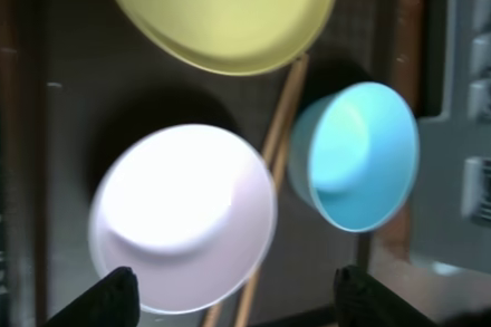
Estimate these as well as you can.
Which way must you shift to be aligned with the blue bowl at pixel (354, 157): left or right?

right

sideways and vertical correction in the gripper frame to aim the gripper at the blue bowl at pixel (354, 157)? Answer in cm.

11.3 centimetres to the right, 7.8 centimetres down

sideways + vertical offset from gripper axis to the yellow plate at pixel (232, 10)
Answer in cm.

0.1 centimetres to the left, 5.1 centimetres up

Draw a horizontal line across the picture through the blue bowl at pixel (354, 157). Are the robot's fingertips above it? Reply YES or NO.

NO

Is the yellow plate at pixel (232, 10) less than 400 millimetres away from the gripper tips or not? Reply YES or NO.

YES

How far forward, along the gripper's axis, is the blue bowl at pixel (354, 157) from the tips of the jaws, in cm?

about 23.4 centimetres

